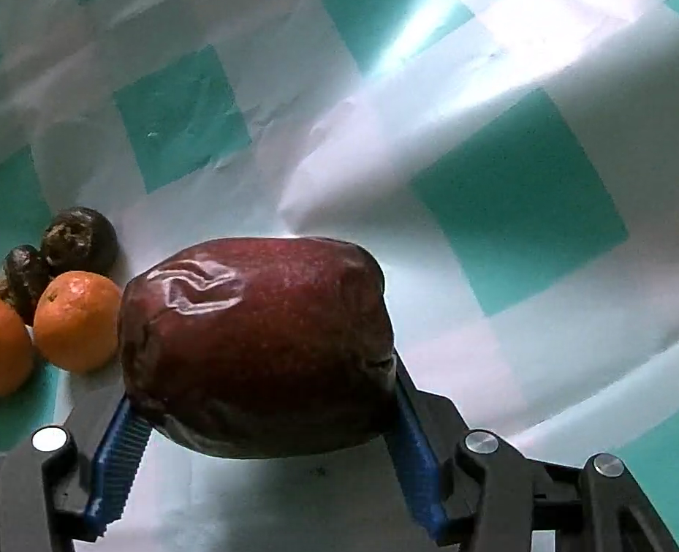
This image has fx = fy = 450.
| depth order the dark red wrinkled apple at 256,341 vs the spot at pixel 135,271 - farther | The spot at pixel 135,271 |
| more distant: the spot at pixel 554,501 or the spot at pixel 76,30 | The spot at pixel 76,30 |
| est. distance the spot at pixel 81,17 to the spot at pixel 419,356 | 23 cm |
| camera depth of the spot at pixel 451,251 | 15 cm |
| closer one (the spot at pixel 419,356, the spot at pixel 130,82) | The spot at pixel 419,356 |
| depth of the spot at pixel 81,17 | 18 cm |
